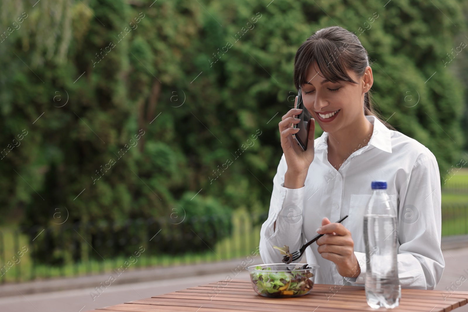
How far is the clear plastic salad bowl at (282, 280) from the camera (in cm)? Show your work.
Endpoints: (246, 268), (317, 268)
Real size ≈ 27.2 cm
Apparent size = 317 − 246 = 71 px
Focal length ≈ 500 px
Distance from the camera = focal length × real size / apparent size = 500 × 27.2 / 71 = 191.5 cm
